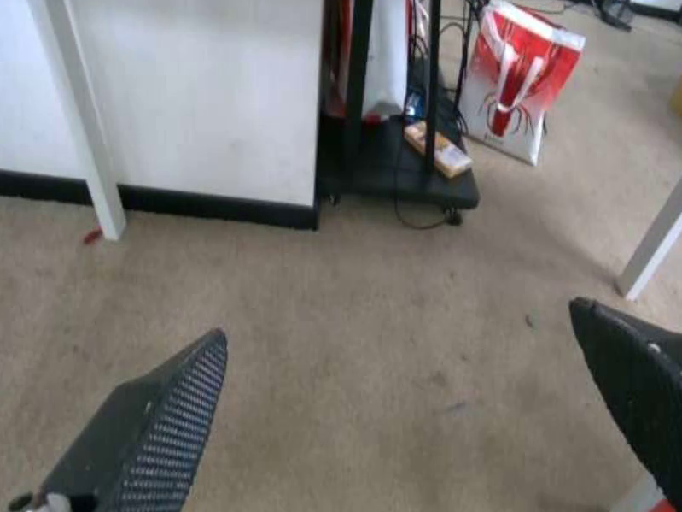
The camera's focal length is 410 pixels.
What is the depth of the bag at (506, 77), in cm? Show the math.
Physical size ≈ 25.9 cm
Opposite edges: (469, 63), (555, 97)
Size in pixels = √((555 - 469)² + (97 - 63)²) = 92 px
Depth = focal length · physical size / size in pixels = 410 · 25.9 / 92 = 115.4 cm
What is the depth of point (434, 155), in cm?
106.2
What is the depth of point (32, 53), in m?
0.742
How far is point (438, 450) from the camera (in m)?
0.704
